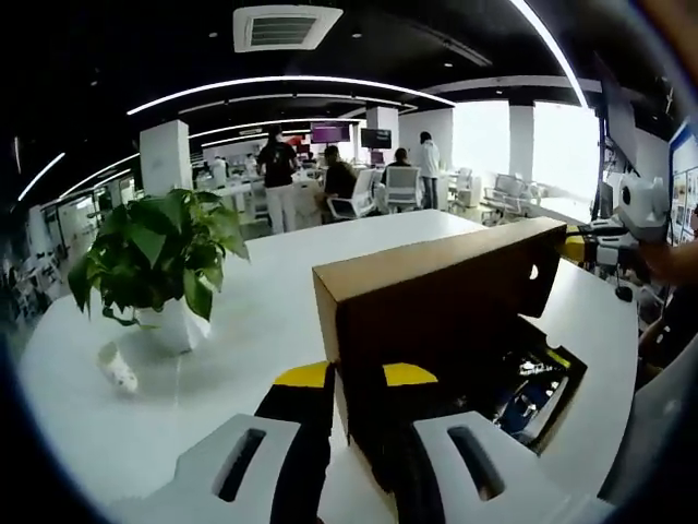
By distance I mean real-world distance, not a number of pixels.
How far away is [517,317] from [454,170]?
507.4 centimetres

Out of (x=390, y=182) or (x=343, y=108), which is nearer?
(x=390, y=182)

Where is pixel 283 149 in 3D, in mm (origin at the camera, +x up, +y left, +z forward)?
(1292, 854, 2369)

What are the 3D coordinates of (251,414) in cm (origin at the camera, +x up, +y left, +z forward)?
(-21.8, 14.9, 24.7)

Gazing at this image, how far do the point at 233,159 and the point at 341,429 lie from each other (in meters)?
6.862

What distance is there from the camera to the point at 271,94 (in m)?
3.926

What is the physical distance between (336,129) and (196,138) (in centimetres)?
465.9

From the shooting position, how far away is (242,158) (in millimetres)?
5492

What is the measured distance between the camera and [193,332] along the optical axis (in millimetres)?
340

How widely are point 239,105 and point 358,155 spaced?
10.664ft

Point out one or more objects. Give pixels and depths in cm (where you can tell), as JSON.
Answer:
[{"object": "potted plant", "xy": [153, 268]}, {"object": "raised lid", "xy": [437, 301]}, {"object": "open shoe box", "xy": [513, 377], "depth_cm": 21.9}, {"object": "white table", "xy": [251, 326], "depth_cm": 42.2}]

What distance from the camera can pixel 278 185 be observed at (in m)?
2.535

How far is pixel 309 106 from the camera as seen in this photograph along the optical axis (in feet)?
17.902

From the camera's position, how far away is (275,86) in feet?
11.942

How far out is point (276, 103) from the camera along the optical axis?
182.00 inches

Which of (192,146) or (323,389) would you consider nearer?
(323,389)

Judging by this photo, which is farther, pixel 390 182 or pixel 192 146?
pixel 192 146

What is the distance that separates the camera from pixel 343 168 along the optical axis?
8.457 ft
